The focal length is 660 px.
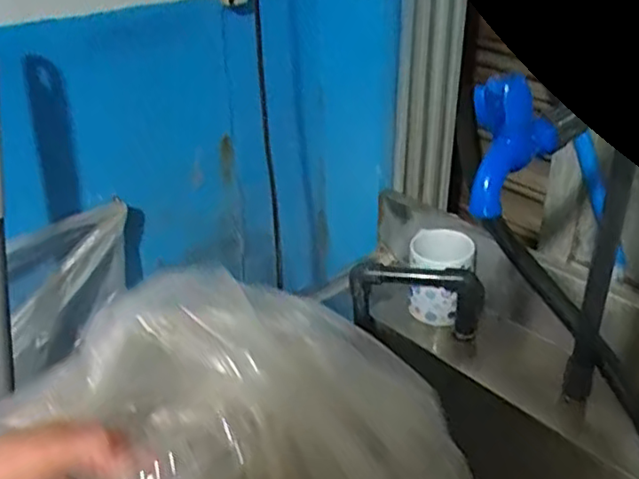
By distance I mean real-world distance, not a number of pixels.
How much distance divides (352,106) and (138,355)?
2.356ft

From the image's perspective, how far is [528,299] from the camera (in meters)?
0.881

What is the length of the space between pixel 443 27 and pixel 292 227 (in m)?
0.398

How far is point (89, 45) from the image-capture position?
796mm

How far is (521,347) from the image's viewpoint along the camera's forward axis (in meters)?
0.875

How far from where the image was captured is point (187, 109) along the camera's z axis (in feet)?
3.007

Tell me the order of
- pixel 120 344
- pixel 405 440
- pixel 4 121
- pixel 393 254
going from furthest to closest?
pixel 393 254 > pixel 4 121 > pixel 405 440 > pixel 120 344

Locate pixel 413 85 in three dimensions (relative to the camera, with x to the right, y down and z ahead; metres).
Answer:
(0.131, -0.216, 0.928)

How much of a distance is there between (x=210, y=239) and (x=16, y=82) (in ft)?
1.309

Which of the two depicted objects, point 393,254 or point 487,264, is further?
point 393,254

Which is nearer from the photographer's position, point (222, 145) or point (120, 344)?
point (120, 344)

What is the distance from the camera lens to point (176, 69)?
87.2 centimetres

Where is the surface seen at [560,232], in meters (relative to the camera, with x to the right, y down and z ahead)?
(0.330, -0.009, 0.909)

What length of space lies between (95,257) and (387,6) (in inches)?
23.89

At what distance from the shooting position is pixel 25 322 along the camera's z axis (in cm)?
82.9

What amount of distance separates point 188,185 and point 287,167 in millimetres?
170

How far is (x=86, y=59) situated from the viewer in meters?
0.785

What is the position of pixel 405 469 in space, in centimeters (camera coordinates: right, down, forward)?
(7.2, 19.5, 56.1)

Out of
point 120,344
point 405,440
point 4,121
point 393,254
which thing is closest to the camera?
point 120,344

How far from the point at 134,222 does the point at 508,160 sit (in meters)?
0.604

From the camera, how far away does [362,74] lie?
3.578 ft

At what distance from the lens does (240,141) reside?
0.956 m

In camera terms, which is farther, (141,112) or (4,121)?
(141,112)
